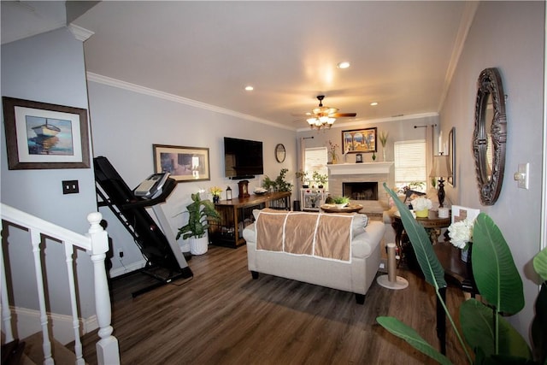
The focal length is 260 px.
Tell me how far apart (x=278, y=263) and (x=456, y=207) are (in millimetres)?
1878

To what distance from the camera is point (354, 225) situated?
8.53 feet

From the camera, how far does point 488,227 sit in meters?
0.89

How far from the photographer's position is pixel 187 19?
2162 mm

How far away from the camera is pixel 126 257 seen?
360 centimetres

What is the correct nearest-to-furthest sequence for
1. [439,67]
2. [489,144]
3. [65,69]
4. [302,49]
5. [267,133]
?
[489,144] < [65,69] < [302,49] < [439,67] < [267,133]

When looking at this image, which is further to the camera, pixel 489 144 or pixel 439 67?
pixel 439 67

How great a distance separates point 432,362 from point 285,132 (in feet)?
21.4

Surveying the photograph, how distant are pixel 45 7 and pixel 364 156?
6.90 meters

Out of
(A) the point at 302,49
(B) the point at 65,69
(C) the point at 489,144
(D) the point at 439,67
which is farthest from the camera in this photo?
(D) the point at 439,67

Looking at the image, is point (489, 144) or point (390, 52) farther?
point (390, 52)

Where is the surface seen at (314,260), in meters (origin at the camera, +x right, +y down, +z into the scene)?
(0.45, 0.84, 2.75)

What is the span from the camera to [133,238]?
3377 mm

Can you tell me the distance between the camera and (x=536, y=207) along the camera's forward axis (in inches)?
46.3

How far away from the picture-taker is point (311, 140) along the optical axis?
8039 mm

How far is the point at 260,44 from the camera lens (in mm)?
2621

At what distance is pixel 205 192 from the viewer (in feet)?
15.8

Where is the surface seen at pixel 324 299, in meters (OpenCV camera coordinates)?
(0.55, 1.26, 2.74)

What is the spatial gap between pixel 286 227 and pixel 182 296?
1420 millimetres

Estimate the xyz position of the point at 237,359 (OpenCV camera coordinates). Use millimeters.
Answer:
(-274, 1332, 1922)

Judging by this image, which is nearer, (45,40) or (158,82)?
(45,40)

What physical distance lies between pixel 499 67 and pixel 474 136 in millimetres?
616

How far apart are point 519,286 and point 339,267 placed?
6.13ft
